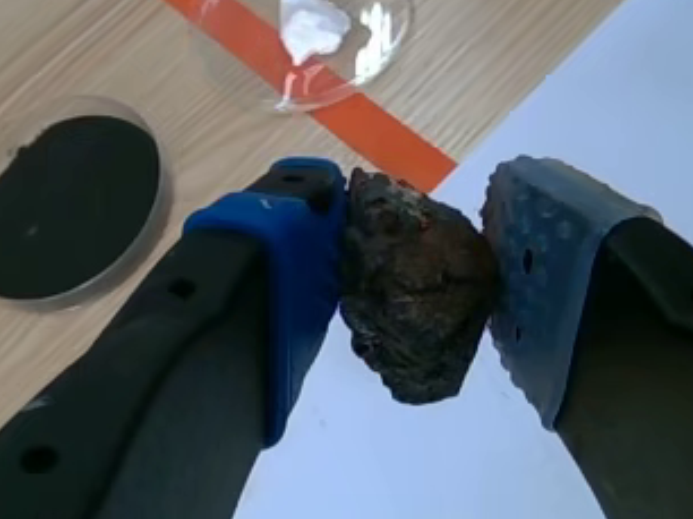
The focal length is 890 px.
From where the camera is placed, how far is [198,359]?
3.68 inches

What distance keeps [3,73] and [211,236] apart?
313 mm

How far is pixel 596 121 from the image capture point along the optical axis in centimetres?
31.5

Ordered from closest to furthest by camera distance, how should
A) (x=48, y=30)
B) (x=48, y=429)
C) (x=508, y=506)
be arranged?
(x=48, y=429), (x=508, y=506), (x=48, y=30)

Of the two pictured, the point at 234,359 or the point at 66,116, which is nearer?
the point at 234,359

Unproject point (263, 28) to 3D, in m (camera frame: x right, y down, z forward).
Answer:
(-0.034, -0.096, 0.364)

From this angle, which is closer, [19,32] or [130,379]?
[130,379]

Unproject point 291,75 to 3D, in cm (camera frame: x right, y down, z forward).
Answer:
(-2.2, -7.3, 35.0)

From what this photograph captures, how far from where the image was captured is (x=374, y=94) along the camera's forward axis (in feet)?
1.113

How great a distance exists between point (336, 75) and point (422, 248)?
0.225m

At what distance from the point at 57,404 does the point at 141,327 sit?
13mm

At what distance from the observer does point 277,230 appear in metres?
0.111

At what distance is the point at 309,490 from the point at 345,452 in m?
0.016

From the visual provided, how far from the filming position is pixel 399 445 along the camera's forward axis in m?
0.282

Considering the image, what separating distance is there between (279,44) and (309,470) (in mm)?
171

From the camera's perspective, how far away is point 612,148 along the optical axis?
1.014 feet

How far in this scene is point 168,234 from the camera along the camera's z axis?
1.089 feet

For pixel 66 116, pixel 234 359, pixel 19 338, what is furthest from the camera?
pixel 66 116

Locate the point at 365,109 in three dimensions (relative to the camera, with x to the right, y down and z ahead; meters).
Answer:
(0.007, -0.057, 0.337)

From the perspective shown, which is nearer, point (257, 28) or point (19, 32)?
point (257, 28)

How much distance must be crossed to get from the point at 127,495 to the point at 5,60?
1.155 feet

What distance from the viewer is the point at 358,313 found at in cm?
14.1

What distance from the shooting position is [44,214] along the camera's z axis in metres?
0.343
